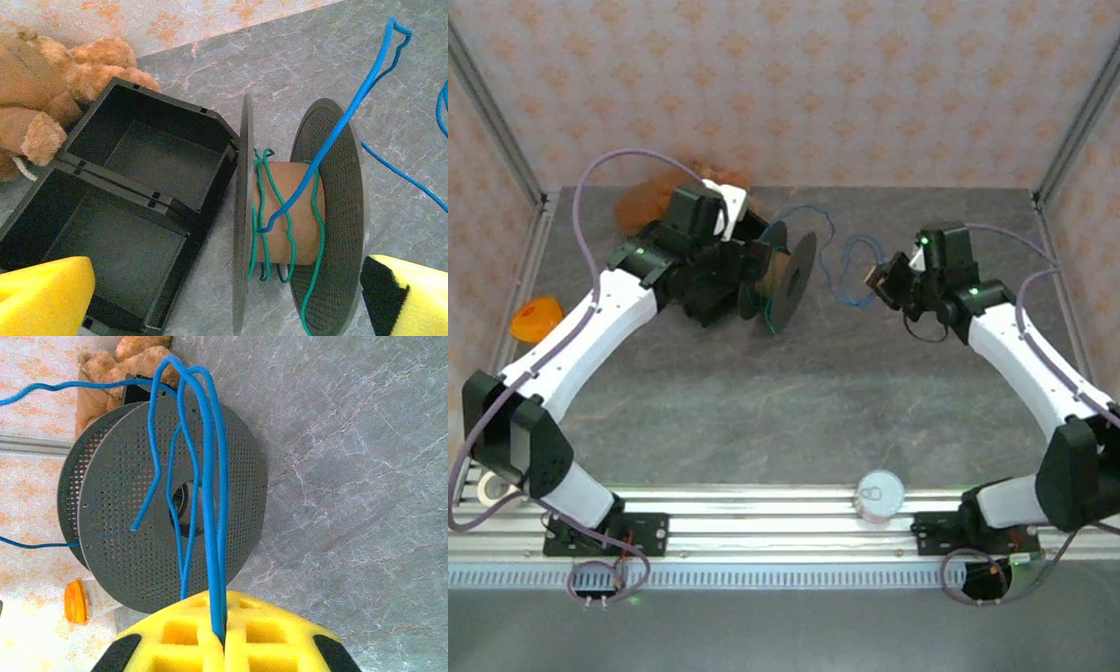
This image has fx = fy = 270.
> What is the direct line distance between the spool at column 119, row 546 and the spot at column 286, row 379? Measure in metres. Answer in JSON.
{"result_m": 0.237}
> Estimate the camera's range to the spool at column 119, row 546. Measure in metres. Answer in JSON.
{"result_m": 0.216}
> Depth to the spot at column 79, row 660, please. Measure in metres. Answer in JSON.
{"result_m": 0.676}
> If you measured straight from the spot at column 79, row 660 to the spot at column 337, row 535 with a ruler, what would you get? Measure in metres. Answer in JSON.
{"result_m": 0.727}
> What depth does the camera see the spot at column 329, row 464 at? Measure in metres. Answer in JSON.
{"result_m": 0.263}
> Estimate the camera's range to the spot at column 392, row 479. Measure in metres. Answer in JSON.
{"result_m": 0.223}
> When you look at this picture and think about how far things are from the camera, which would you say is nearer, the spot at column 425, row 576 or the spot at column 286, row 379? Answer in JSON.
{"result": "spot at column 425, row 576"}
